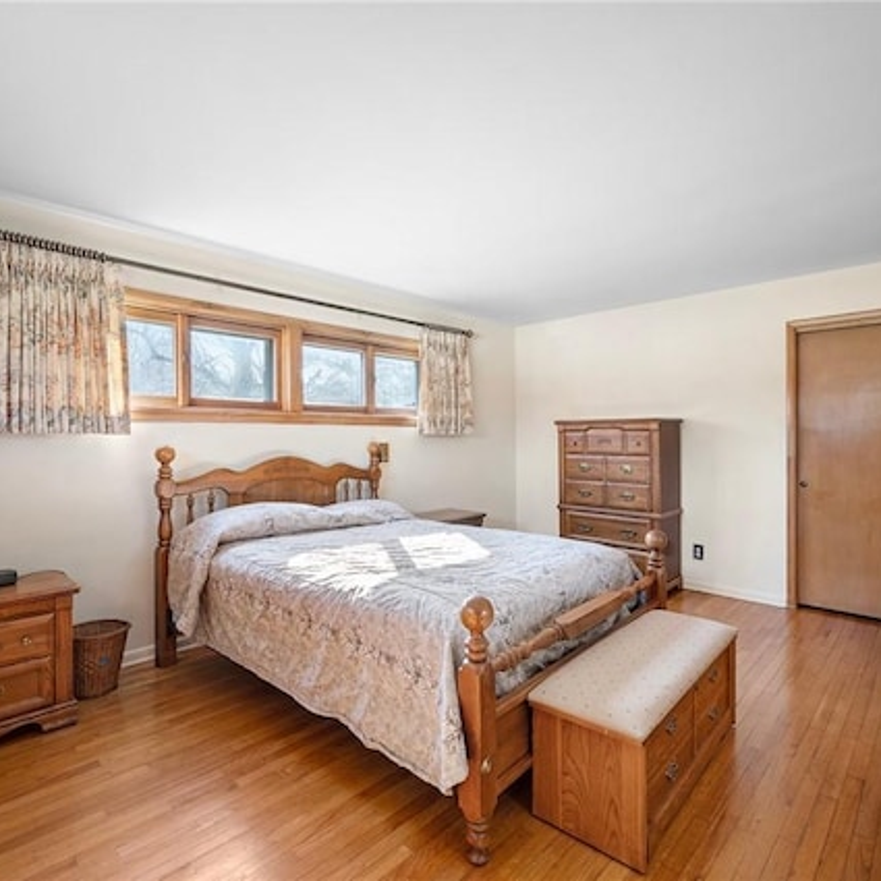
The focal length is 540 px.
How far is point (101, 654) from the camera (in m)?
2.637
